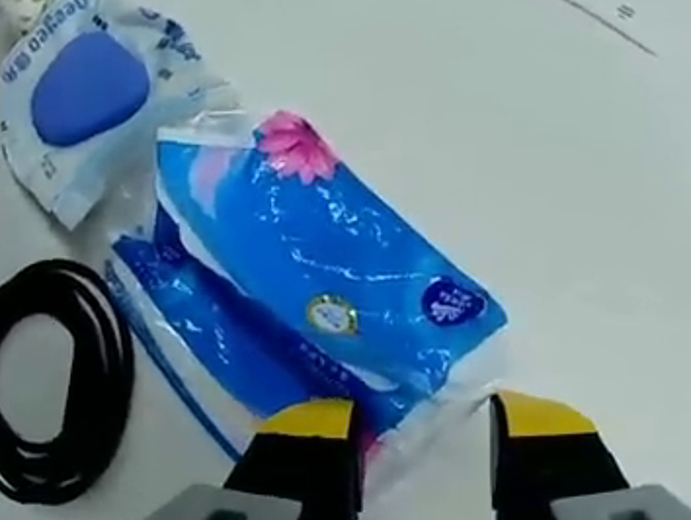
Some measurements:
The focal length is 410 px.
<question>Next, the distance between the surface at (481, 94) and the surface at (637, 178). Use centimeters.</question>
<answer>Approximately 9.2 cm</answer>
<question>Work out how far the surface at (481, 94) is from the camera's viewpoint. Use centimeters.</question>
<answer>Approximately 18.8 cm</answer>
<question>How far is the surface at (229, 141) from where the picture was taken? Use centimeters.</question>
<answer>Approximately 14.5 cm</answer>
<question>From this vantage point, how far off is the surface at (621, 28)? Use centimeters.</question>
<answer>Approximately 21.3 cm</answer>
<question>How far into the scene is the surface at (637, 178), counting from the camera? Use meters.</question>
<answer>Approximately 0.165 m</answer>
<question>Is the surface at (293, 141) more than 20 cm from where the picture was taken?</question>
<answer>No</answer>
